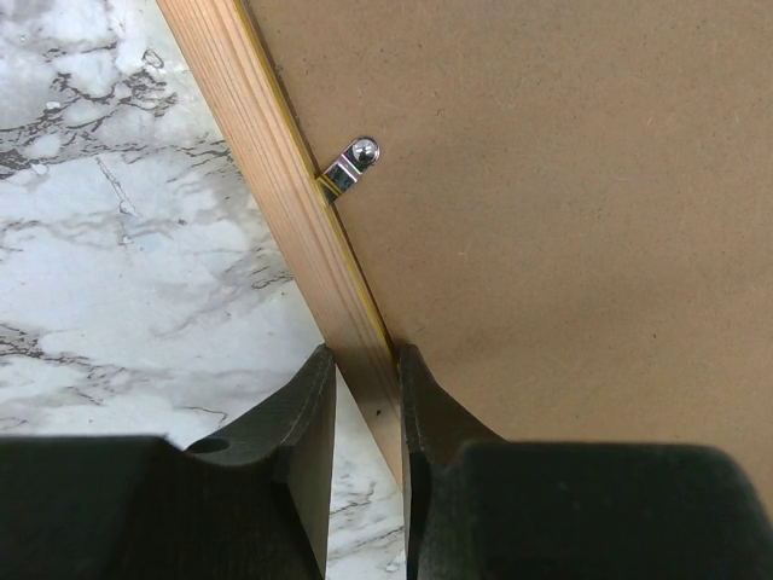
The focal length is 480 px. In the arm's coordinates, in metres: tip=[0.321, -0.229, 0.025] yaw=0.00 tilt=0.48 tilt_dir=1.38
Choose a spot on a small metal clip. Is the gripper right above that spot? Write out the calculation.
Small metal clip: pixel (360, 154)
Where the gripper would land: (367, 345)
Gap right in the picture ≈ -0.001 m
Gap up in the picture ≈ 0.062 m
Picture right, in the arm's axes = (cos(yaw), sin(yaw)) = (cos(0.00), sin(0.00)) = (1.000, 0.000)
Picture up, in the arm's axes = (-sin(yaw), cos(yaw)) = (0.000, 1.000)
Move = gap right × picture right + gap up × picture up = -0.001 × (1.000, 0.000) + 0.062 × (0.000, 1.000) = (-0.001, 0.062) m
Target = tip + move = (0.321, -0.229) + (-0.001, 0.062) = (0.320, -0.167) m
Length of the move = √((-0.001)² + 0.062²) = 0.062 m
Lined up (within 0.02 m)? 0.062 ≥ 0.02, so no
